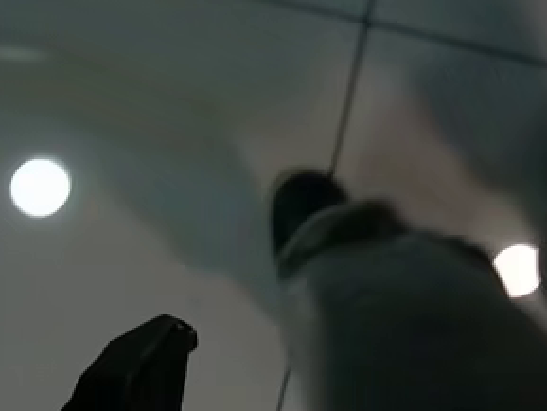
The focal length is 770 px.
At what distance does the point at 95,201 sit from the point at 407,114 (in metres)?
0.251

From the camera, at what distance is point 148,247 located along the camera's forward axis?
605 millimetres

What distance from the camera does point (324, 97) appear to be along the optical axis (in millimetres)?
591

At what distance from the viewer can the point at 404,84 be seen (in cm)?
59.2

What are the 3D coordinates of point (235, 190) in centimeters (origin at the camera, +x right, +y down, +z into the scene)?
(-2.9, -1.2, 60.0)

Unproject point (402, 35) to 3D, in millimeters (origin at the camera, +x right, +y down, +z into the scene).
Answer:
(99, -130, 585)

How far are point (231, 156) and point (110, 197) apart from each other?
0.099 metres

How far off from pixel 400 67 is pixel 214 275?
218 mm

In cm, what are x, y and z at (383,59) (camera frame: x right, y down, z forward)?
(8.5, -11.2, 58.8)

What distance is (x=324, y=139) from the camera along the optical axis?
59.6 centimetres

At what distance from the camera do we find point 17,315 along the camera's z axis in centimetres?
61.2

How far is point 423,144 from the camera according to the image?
59.9 centimetres

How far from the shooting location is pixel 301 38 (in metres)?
0.583

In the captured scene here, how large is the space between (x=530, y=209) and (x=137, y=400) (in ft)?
1.826

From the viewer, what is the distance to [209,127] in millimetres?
591

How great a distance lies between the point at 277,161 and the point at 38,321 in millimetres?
227

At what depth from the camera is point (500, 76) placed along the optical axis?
0.592 meters
